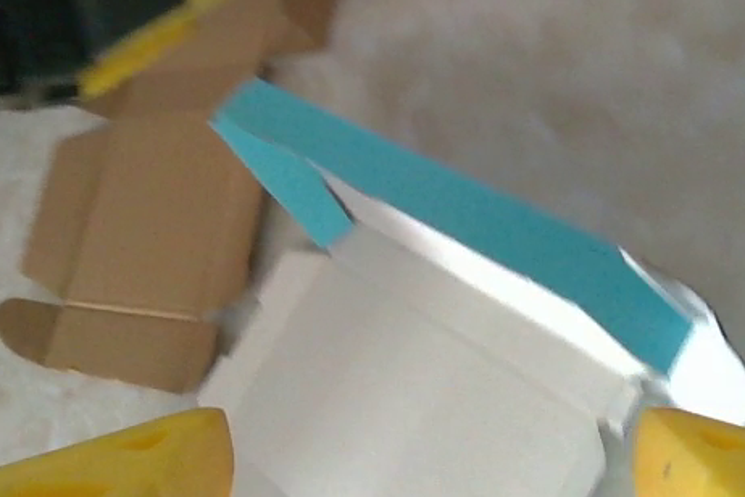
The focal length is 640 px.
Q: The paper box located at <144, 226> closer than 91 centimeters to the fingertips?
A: yes
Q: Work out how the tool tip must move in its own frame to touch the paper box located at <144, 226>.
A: 21.4 centimeters left, then 15.3 centimeters down, then 35.4 centimeters forward
